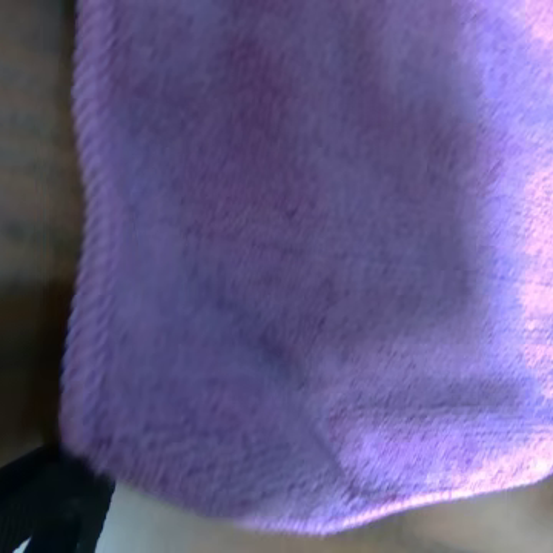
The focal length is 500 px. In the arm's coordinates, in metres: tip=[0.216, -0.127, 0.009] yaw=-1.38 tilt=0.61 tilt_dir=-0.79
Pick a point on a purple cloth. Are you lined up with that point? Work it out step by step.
Purple cloth: at (446, 201)
Where the gripper would land, going straight down: (295, 427)
Gap right in the picture: about 0.045 m
Gap up in the picture: about 0.048 m
Picture right, in the arm's axes = (cos(yaw), sin(yaw)) = (cos(-1.38), sin(-1.38)) = (0.190, -0.982)
Picture up, in the arm's axes = (-sin(yaw), cos(yaw)) = (0.982, 0.190)
Move = gap right * picture right + gap up * picture up = 0.045 * (0.190, -0.982) + 0.048 * (0.982, 0.190) = (0.056, -0.035) m
Goal = tip + move = (0.216, -0.127) + (0.056, -0.035) = (0.272, -0.162) m
Distance to move = sqrt(0.056^2 + (-0.035)^2) = 0.066 m
Lined up (within 0.02 m)? 0.066 >= 0.02, so no
